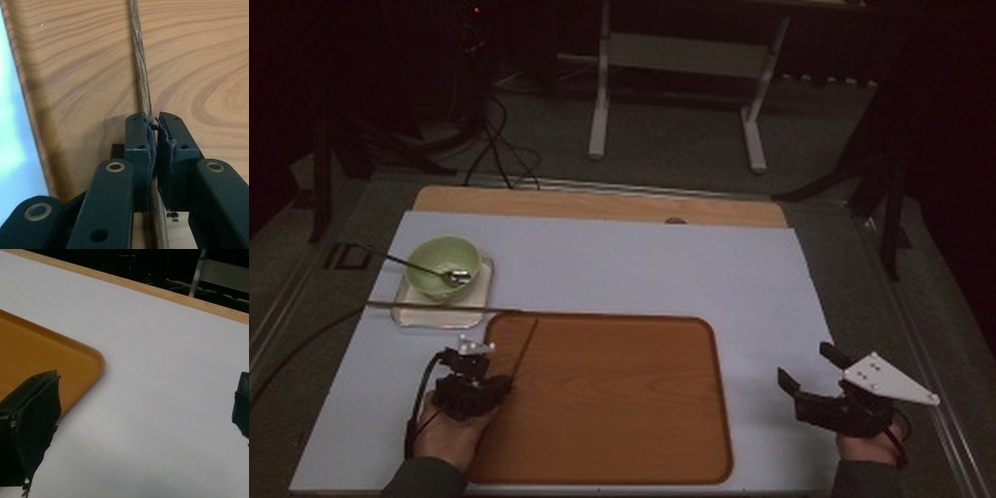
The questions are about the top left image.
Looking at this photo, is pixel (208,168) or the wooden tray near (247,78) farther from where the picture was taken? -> Probably the wooden tray near (247,78).
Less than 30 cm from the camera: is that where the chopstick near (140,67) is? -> yes
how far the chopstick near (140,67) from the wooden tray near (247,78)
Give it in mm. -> They're about 68 mm apart.
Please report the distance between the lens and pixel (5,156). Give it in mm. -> 103 mm, roughly.
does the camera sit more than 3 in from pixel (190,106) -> yes
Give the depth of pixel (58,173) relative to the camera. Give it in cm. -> 10.2 cm or so.
